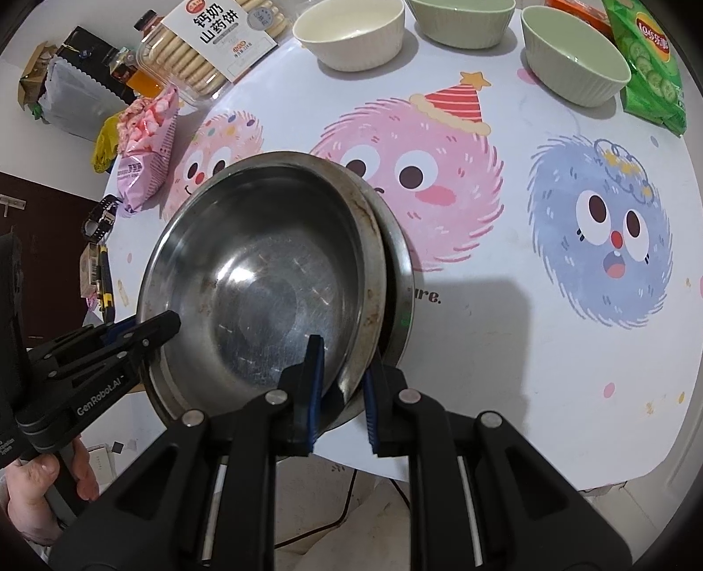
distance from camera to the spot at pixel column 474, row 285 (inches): 6.9
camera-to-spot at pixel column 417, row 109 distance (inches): 7.7
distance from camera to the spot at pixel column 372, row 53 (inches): 7.1
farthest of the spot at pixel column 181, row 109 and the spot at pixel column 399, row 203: spot at pixel column 181, row 109
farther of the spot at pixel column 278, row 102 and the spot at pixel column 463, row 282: spot at pixel column 278, row 102
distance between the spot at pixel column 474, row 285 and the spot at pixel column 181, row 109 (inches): 18.6
